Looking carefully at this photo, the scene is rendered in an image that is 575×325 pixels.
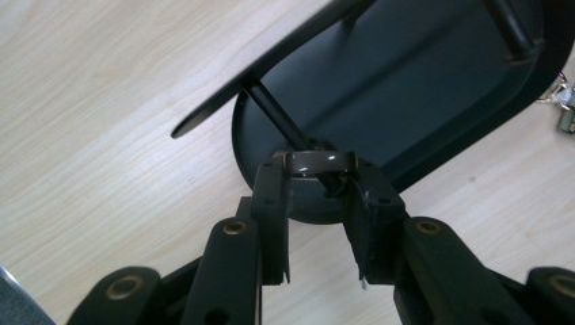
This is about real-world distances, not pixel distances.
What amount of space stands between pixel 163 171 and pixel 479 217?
0.30m

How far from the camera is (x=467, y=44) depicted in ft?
0.83

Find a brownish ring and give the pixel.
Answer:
(319, 163)

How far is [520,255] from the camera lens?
0.940 ft

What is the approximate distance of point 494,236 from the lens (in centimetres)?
28.3

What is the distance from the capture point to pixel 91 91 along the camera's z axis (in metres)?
0.25

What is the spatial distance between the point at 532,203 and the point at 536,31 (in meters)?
0.16

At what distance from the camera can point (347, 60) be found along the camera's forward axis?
252 mm

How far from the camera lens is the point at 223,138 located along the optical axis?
0.853 ft

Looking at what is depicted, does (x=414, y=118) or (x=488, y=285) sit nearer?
(x=488, y=285)

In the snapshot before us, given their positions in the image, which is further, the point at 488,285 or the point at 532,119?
the point at 532,119

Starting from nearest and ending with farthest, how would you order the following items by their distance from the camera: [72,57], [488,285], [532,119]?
[488,285], [72,57], [532,119]

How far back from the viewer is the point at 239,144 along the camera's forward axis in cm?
25.9

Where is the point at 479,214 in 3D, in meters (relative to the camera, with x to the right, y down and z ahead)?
(0.183, 0.050, 0.279)

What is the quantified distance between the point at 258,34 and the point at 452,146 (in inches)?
7.76

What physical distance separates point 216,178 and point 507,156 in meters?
0.27

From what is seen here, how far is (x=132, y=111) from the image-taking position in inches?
10.00

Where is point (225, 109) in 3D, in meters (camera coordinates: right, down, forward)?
(-0.054, -0.047, 0.256)
